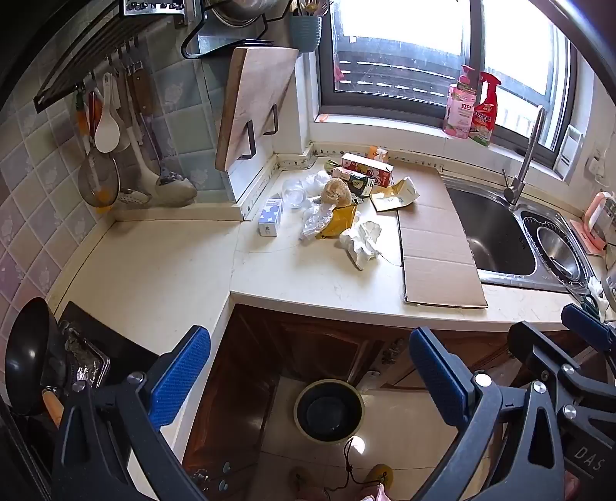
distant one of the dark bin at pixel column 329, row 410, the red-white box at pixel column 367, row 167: the dark bin
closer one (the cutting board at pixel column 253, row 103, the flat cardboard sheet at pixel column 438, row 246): the cutting board
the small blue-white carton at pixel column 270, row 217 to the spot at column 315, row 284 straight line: 6.5 inches
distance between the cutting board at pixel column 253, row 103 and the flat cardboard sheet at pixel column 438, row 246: 17.5 inches
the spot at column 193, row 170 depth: 17.3 inches
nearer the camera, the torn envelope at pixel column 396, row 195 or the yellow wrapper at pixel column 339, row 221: the yellow wrapper
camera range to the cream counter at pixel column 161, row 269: 17.2 inches
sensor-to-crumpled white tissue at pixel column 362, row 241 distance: 16.7 inches
